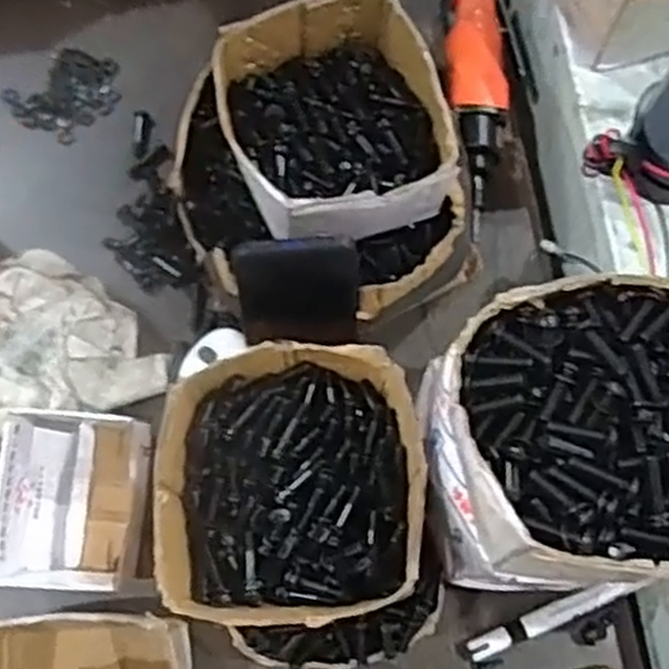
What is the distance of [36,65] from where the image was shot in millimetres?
755

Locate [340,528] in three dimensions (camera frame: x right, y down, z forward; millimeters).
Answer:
(3, 115, 520)

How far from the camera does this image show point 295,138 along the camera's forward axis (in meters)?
0.605

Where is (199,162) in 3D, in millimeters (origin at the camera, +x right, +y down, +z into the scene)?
(-101, -128, 656)

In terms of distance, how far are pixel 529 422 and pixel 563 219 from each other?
0.354 metres

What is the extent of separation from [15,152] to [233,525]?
39.0cm

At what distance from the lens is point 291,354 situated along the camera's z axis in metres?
0.543

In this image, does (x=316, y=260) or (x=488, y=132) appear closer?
(x=316, y=260)

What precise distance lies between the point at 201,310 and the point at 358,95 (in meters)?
0.204

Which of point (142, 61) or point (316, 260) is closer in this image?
point (316, 260)

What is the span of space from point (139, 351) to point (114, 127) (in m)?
0.197

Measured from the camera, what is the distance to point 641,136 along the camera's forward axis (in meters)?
0.620

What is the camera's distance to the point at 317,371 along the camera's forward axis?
0.554 m

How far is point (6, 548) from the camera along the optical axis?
0.621 meters

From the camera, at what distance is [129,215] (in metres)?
0.708

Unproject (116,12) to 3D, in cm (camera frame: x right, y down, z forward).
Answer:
(-19.2, -28.1, 77.2)

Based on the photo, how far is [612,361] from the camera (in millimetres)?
423

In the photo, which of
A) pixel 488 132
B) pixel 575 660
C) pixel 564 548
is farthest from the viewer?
pixel 488 132

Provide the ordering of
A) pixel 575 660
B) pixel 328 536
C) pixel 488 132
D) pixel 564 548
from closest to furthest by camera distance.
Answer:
pixel 564 548, pixel 328 536, pixel 575 660, pixel 488 132

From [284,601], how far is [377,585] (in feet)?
0.187

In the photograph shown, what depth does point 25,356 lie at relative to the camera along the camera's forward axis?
64.0 cm

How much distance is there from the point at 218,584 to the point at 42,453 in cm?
19.1

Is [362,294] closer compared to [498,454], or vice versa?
[498,454]
